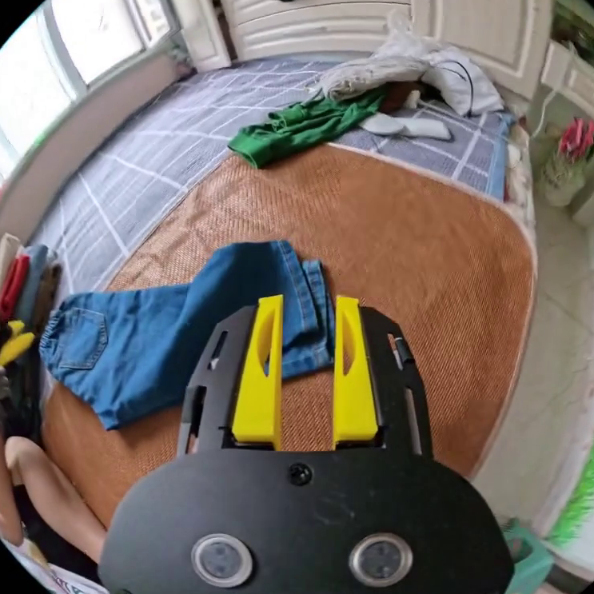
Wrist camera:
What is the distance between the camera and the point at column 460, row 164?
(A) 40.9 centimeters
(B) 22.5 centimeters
A
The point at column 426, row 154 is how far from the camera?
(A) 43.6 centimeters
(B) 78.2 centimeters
A
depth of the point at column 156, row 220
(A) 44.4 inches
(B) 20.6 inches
B
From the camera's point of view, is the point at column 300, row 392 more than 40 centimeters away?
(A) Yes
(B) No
B
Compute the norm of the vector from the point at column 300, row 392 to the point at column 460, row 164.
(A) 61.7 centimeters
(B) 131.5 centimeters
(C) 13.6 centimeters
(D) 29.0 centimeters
A
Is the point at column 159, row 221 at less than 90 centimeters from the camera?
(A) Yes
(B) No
A
